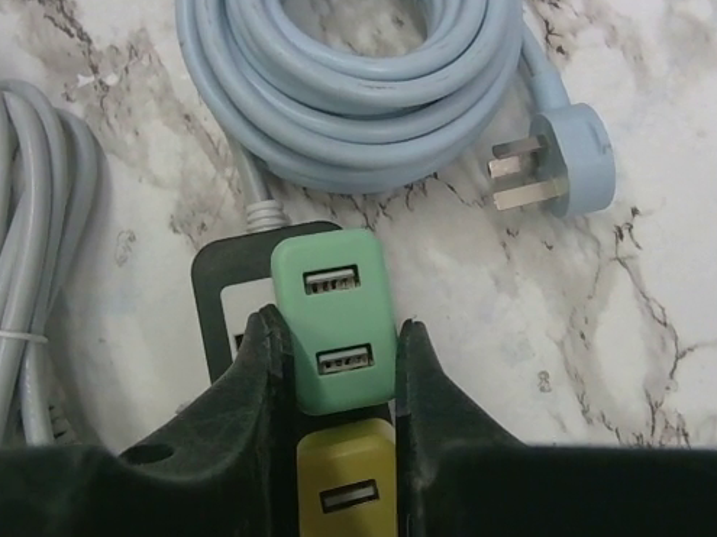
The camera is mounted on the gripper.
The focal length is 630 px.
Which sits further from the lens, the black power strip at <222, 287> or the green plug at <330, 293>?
The black power strip.

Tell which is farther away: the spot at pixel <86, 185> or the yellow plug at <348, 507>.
The spot at pixel <86, 185>.

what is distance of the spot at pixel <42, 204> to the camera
18.9 cm.

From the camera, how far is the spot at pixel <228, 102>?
18.6 cm.

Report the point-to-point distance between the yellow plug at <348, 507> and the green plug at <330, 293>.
9.4 cm.

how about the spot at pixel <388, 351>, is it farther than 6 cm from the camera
Yes.

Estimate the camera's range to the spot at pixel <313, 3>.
22.8 cm.

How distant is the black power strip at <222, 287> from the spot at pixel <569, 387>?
12.4 cm.

